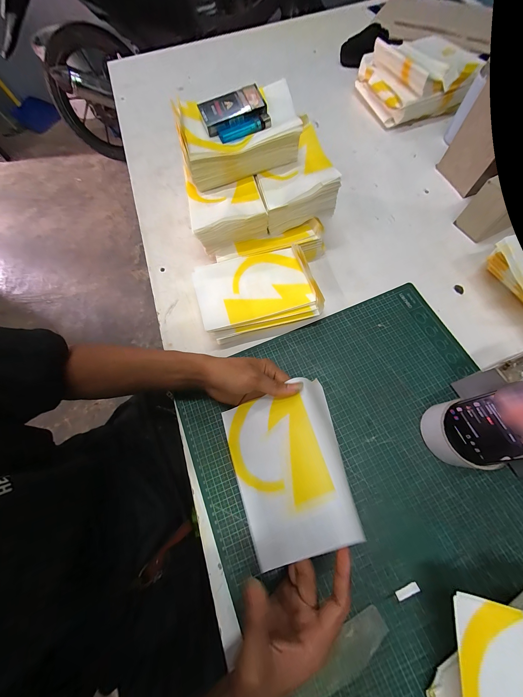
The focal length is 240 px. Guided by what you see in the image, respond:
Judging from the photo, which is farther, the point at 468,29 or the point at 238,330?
the point at 468,29

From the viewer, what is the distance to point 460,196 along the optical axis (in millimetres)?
517

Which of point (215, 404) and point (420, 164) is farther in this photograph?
point (420, 164)

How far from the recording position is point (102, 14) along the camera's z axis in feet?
4.113

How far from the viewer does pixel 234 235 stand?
16.16 inches

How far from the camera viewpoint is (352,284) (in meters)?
0.452

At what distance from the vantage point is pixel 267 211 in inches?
14.90

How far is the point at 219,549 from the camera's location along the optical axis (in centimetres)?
30.9

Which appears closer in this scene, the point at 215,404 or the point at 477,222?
the point at 215,404

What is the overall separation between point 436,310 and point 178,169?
0.630 metres

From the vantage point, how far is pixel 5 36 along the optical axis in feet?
4.622

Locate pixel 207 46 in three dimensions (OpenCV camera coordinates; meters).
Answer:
(-0.192, -1.071, 0.862)

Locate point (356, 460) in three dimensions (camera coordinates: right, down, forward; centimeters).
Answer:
(13.1, 15.6, 33.7)

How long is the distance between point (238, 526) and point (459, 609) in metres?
0.237

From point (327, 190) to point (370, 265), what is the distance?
6.30 inches

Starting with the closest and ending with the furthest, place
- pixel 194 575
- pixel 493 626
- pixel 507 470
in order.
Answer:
pixel 493 626 → pixel 507 470 → pixel 194 575

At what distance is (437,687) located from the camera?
0.809ft

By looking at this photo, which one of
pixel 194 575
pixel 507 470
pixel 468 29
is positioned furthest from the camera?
pixel 468 29

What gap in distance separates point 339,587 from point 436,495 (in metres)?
0.181

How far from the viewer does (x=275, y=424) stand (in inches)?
11.47

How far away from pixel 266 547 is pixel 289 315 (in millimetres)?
290

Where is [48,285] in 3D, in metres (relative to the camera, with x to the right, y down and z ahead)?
(-1.193, -0.351, 1.363)

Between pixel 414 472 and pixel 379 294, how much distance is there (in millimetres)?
284
